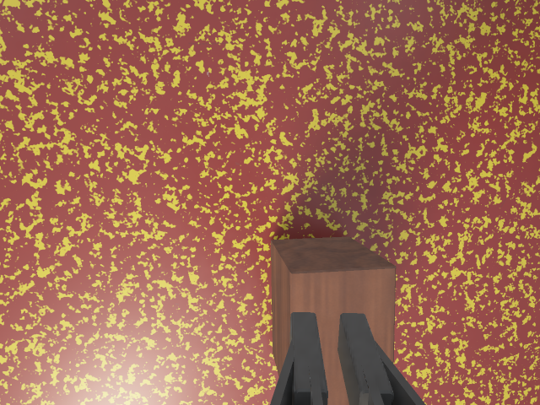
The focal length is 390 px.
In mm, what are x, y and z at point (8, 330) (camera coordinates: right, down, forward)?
(-129, 63, 194)

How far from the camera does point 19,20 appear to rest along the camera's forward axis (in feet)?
0.587

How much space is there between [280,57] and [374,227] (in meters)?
0.101

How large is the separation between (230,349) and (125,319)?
0.187 feet

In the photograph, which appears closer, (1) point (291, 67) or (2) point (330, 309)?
(2) point (330, 309)

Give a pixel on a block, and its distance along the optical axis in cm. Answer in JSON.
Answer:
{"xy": [329, 293], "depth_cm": 15.1}

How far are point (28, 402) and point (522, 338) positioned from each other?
27.4 cm

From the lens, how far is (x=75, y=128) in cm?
18.7

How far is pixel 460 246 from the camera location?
0.721 ft

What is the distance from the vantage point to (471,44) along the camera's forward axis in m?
0.207

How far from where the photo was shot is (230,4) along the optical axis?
0.190m

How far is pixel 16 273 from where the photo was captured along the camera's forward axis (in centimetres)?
19.2

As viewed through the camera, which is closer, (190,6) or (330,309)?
(330,309)

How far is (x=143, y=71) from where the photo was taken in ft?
0.617

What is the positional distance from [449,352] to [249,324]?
0.386 ft

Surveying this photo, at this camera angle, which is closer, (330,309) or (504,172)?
(330,309)

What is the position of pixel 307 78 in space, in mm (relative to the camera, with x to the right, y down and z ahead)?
(19, -62, 198)

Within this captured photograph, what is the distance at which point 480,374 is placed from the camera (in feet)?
0.758
